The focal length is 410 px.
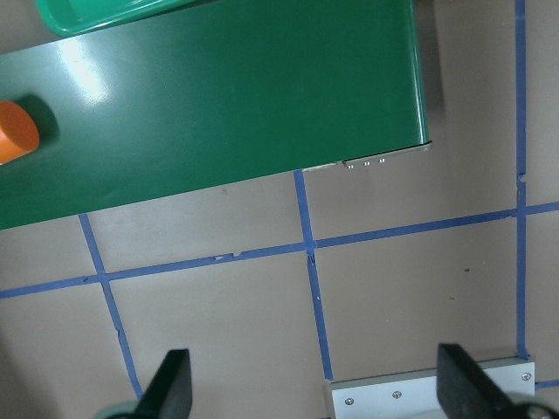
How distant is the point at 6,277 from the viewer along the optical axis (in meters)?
0.483

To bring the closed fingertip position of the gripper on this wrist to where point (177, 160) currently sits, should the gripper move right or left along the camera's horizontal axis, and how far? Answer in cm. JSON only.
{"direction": "left", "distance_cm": 10.5}

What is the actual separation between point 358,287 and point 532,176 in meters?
0.225

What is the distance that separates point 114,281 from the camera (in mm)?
482

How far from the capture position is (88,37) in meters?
0.342

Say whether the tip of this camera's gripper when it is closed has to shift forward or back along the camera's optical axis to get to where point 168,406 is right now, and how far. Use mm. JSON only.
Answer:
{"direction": "back", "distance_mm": 43}

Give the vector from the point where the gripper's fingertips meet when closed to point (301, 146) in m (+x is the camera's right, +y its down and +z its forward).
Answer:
(0.006, -0.114, 0.199)

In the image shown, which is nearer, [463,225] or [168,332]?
[463,225]

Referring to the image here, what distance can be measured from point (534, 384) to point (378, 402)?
0.643 feet

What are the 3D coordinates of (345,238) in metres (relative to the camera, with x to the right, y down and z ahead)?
(0.073, 0.033, 0.462)

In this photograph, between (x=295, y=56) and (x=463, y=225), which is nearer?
(x=295, y=56)

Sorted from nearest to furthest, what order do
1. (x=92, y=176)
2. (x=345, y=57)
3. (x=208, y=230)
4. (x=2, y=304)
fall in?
(x=345, y=57) < (x=92, y=176) < (x=208, y=230) < (x=2, y=304)

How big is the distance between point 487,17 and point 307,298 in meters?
0.351

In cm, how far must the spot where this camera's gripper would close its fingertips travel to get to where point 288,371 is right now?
38.5

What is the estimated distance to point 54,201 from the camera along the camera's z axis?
0.377 meters

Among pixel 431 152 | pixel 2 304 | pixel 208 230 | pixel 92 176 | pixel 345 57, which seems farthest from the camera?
pixel 2 304

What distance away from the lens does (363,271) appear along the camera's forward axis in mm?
474

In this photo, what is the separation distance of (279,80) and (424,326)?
340mm

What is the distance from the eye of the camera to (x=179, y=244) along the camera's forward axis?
46.7 cm

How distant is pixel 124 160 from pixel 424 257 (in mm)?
338

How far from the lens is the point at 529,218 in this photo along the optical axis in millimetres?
452

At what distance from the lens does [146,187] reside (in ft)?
1.218

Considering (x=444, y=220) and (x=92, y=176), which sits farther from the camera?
(x=444, y=220)

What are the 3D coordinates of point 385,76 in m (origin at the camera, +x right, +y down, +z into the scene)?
(0.088, -0.113, 0.343)

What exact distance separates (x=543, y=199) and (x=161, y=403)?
468 mm

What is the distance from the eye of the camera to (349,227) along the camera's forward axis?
1.502ft

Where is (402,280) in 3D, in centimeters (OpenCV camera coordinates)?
(14.2, 8.3, 47.6)
